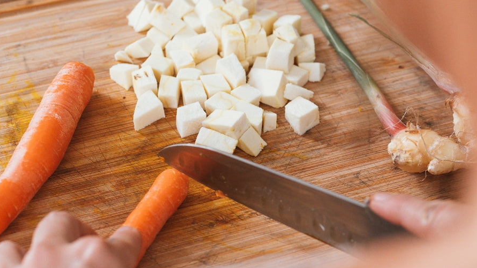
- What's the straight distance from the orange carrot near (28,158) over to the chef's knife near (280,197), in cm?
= 17.4
